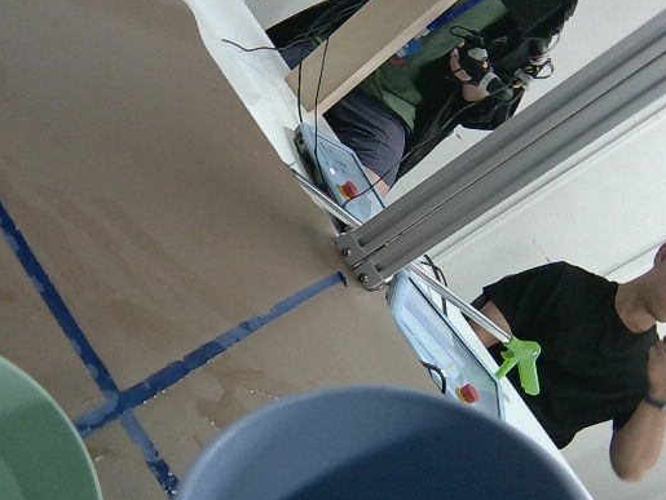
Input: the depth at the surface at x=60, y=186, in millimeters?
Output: It's 343 millimeters away.
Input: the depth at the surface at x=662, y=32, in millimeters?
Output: It's 515 millimeters away.
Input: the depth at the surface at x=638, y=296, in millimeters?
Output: It's 1467 millimeters away.
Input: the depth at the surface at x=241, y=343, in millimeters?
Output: It's 399 millimeters away.
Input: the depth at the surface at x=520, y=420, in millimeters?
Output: It's 1210 millimeters away.
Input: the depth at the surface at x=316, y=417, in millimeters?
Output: It's 144 millimeters away.
